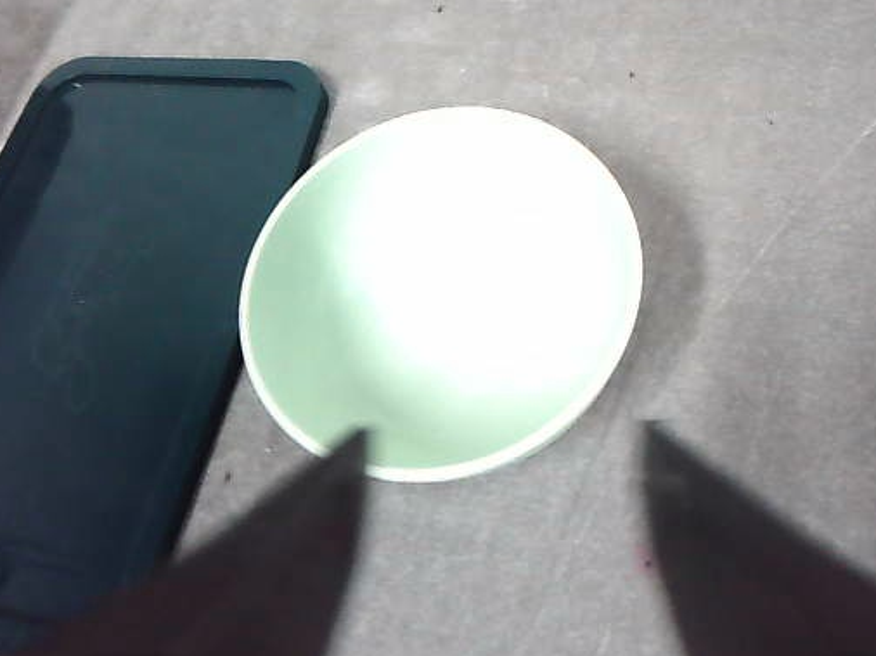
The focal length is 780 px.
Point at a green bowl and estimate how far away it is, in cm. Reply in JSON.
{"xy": [442, 289], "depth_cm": 32.0}
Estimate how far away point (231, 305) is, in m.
0.325
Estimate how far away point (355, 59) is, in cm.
38.6
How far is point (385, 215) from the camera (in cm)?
31.8
